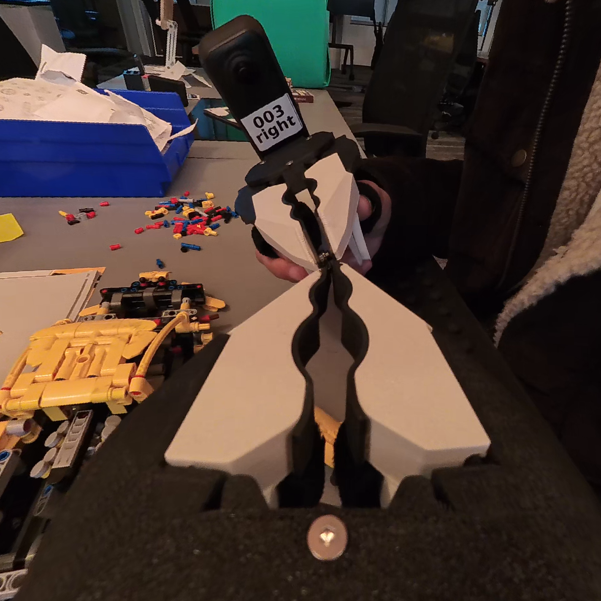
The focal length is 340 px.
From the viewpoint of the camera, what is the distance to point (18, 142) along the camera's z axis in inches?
18.41

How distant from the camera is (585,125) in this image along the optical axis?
18.9 cm

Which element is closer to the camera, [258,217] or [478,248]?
[258,217]

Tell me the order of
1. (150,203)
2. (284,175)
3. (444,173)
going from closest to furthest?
(284,175)
(444,173)
(150,203)

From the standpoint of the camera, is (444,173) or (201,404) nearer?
(201,404)

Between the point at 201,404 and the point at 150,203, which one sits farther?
the point at 150,203

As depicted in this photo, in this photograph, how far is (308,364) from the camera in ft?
0.94

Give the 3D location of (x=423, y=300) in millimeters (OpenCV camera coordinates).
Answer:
(118, 0, 313)

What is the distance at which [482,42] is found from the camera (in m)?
3.94

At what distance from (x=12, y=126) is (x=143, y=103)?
22.7cm

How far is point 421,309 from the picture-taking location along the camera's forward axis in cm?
30.5

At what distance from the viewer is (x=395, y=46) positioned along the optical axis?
3.979 feet

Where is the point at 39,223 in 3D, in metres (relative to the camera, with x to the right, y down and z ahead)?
(-0.323, -0.097, 0.465)

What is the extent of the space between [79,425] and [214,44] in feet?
0.77

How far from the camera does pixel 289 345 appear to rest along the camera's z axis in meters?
0.09

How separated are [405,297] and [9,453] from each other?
0.961ft

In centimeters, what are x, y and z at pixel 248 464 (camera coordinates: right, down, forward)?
(-0.9, 3.1, 6.5)

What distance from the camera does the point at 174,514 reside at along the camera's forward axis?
0.191 ft

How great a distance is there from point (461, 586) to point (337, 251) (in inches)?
5.00

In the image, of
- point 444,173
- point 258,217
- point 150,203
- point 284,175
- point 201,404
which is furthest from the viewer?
point 150,203

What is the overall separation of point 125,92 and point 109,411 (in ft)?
2.00

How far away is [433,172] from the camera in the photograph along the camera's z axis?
348mm

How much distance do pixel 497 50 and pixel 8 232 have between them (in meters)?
0.55
